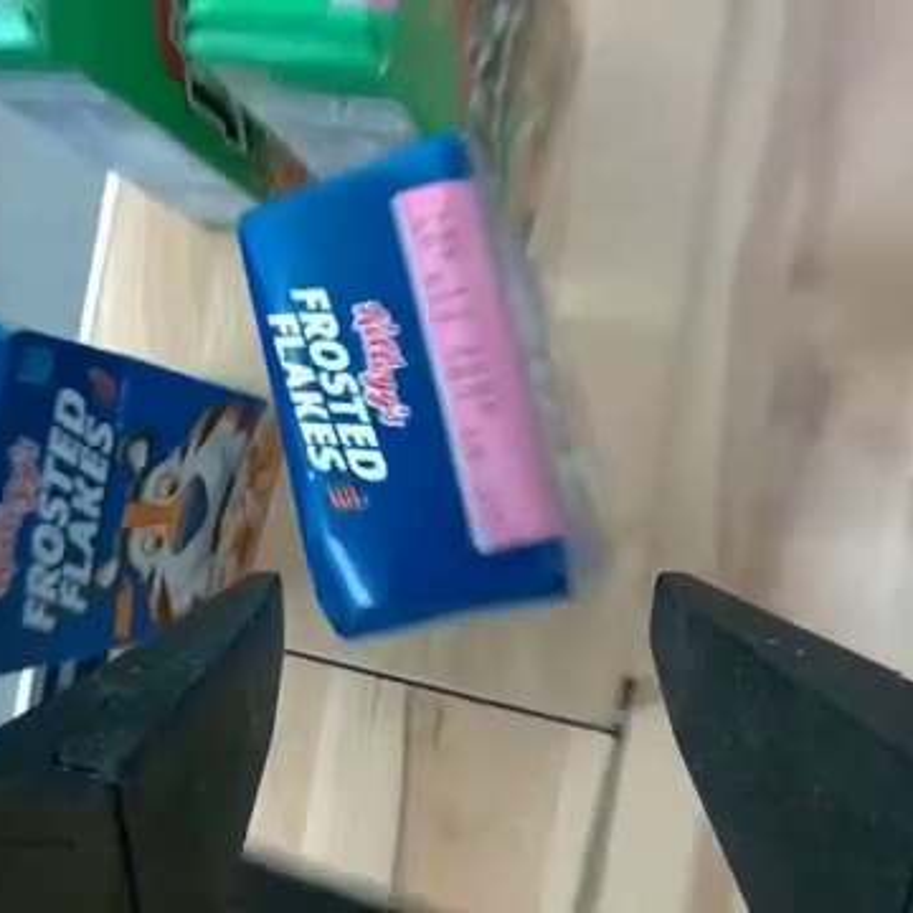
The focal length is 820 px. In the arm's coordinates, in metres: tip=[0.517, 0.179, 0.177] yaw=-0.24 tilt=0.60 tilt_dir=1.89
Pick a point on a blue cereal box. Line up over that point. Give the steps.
Blue cereal box: at (41, 483)
Going straight down, the gripper lands at: (483, 605)
Error right in the picture ≈ -0.098 m
Error up in the picture ≈ 0.024 m
Picture right, in the arm's axes = (cos(yaw), sin(yaw)) = (cos(-0.24), sin(-0.24)) = (0.971, -0.238)
Picture up, in the arm's axes = (-sin(yaw), cos(yaw)) = (0.238, 0.971)
Move = error right * picture right + error up * picture up = -0.098 * (0.971, -0.238) + 0.024 * (0.238, 0.971) = (-0.089, 0.047) m
Target = tip + move = (0.517, 0.179) + (-0.089, 0.047) = (0.428, 0.226) m
Distance to move = sqrt((-0.089)^2 + 0.047^2) = 0.101 m
Lined up already (within 0.02 m)? 0.101 >= 0.02, so no
